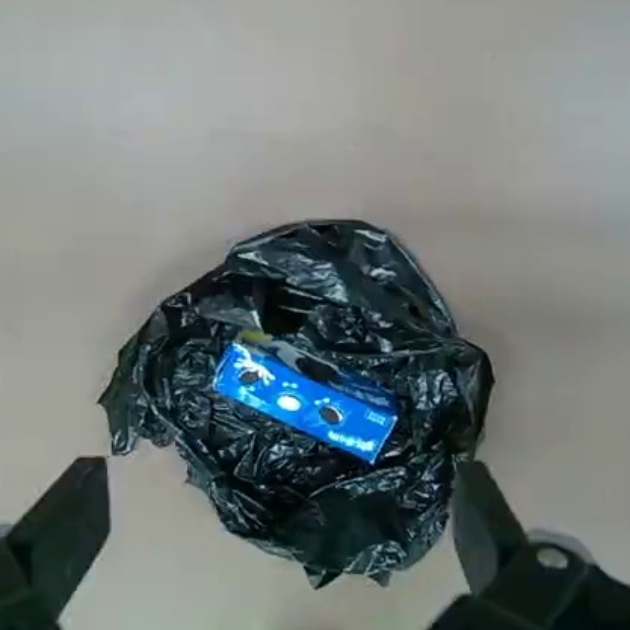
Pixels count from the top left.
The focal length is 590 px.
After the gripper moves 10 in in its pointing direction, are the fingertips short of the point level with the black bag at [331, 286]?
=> yes
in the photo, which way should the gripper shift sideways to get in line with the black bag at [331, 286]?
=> right
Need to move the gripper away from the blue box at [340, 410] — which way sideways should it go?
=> left
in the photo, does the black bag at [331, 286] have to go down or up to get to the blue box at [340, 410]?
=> down
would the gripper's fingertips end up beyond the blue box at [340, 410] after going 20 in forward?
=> yes
